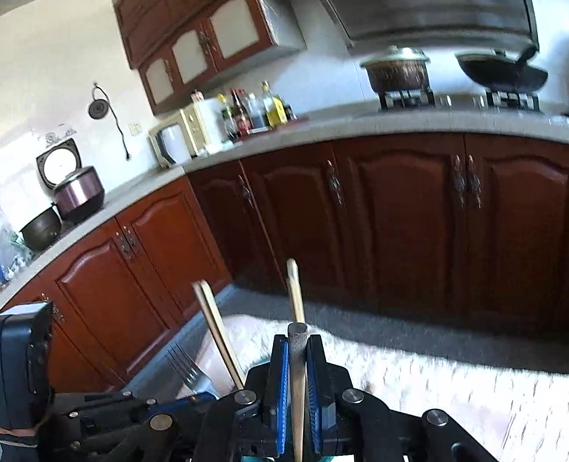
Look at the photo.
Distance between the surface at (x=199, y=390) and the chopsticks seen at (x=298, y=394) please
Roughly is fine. Around 138 mm.
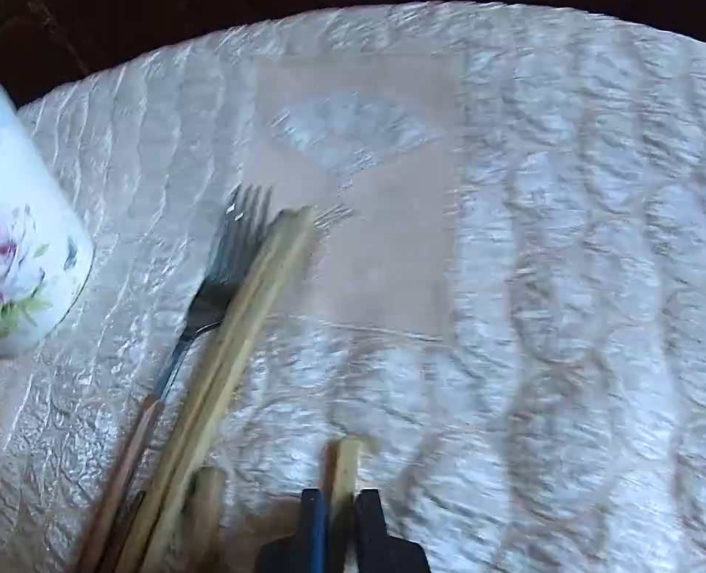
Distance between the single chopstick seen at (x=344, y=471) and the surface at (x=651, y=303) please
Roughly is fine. Around 119 mm.
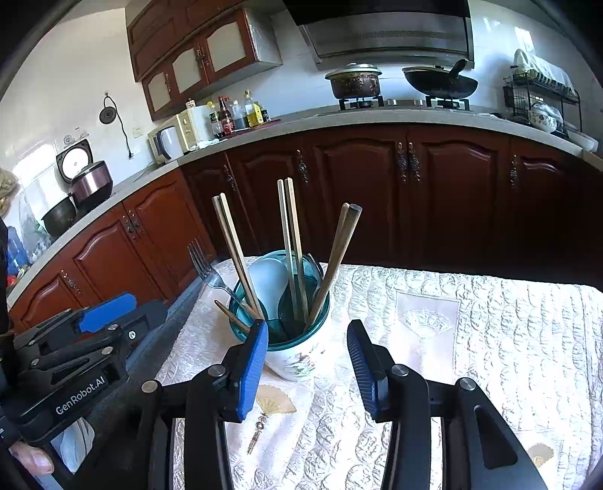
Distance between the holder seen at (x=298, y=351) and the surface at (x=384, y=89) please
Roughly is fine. Around 1360 mm.
